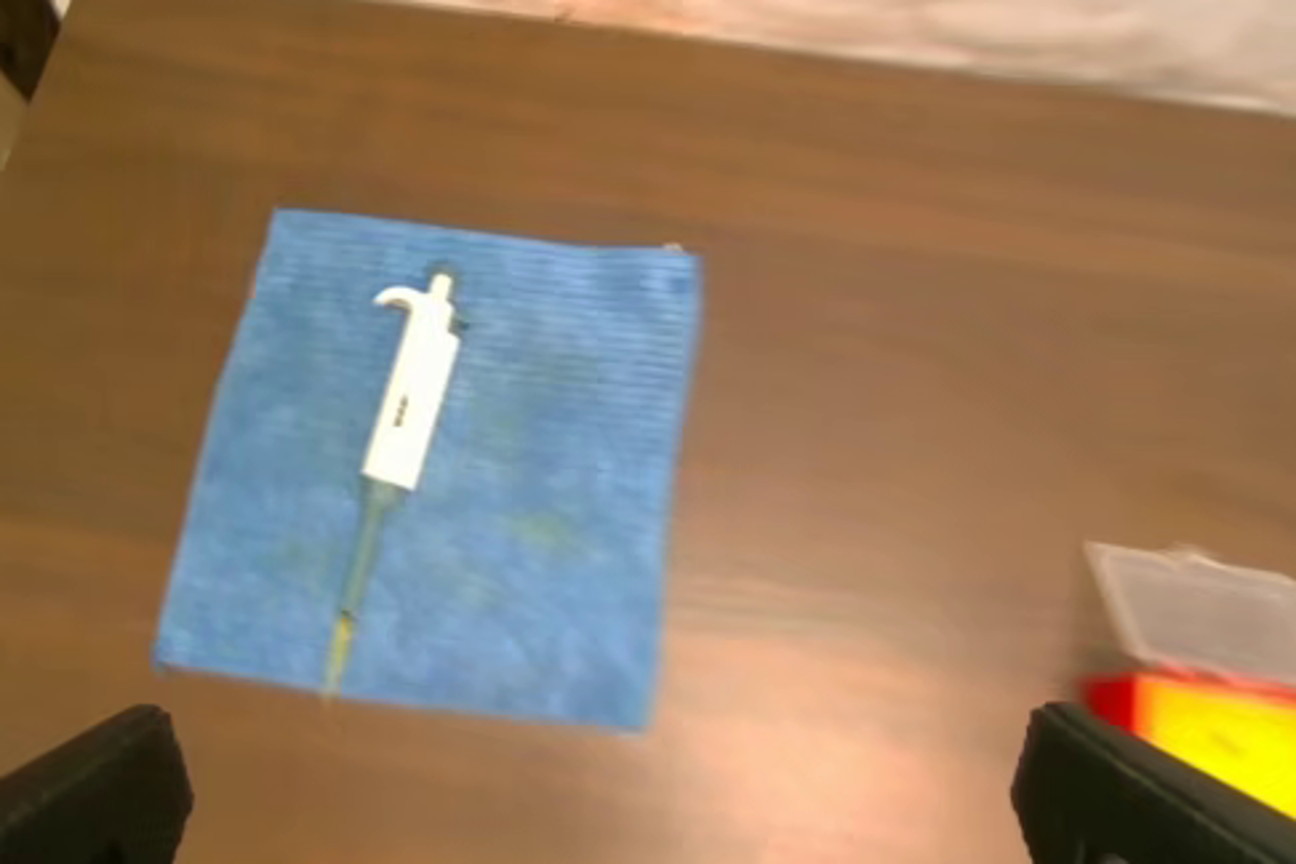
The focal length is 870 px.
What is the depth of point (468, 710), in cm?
49.7
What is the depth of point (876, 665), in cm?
50.6
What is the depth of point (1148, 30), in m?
0.565
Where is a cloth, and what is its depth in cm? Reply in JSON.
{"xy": [510, 620], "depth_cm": 51.1}
